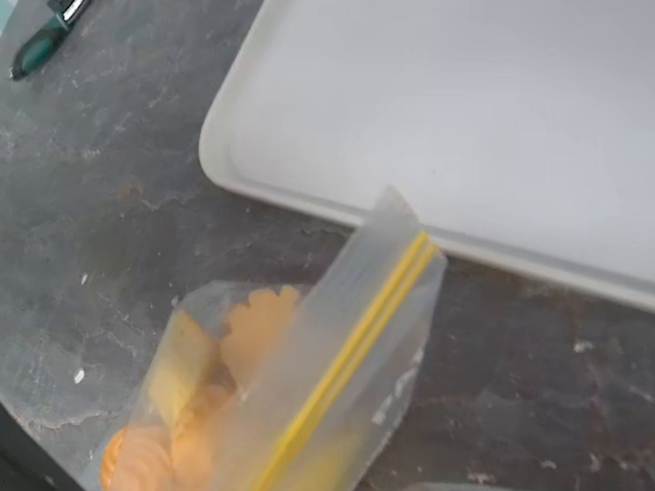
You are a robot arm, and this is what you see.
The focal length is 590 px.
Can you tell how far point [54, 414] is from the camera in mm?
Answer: Approximately 300 millimeters
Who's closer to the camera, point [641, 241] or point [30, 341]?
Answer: Point [641, 241]
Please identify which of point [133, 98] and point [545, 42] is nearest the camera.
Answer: Point [545, 42]
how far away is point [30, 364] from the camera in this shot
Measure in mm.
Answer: Approximately 328 millimeters
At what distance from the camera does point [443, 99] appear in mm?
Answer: Approximately 272 millimeters
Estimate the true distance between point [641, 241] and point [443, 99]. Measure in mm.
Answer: Approximately 90 millimeters
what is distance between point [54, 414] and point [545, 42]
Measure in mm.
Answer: Approximately 274 millimeters
